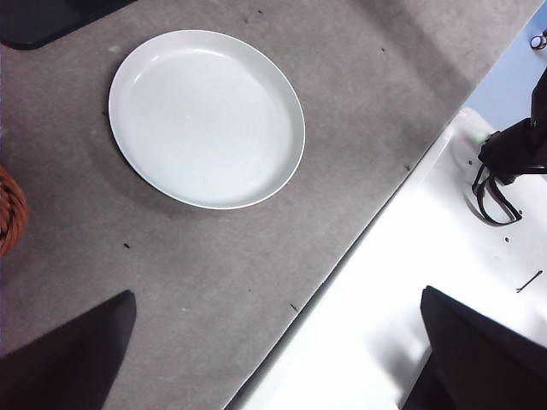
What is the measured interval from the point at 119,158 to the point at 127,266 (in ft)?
0.317

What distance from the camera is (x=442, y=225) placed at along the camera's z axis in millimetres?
455

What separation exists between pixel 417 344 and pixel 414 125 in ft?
0.847

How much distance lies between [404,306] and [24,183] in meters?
0.368

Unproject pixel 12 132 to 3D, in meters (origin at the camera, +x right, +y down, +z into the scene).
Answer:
(-0.219, -0.060, 0.318)

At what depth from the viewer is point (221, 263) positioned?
351 mm

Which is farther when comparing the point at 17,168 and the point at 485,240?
the point at 485,240

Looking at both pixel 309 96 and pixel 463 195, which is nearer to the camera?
pixel 309 96

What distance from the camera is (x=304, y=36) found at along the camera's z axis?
462 millimetres

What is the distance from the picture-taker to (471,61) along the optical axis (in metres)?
0.562

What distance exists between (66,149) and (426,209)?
376mm

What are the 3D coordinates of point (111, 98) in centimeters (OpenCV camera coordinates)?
(-14.7, -9.4, 34.1)

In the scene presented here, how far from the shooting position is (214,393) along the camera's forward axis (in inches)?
12.60

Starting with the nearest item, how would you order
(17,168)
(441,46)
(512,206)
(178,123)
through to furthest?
(17,168) → (178,123) → (512,206) → (441,46)

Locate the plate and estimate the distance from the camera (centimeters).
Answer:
[206, 116], 38.3 centimeters

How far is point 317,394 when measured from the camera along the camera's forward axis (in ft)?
1.144

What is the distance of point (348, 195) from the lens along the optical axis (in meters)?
0.422

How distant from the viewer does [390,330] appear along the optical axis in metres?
0.393
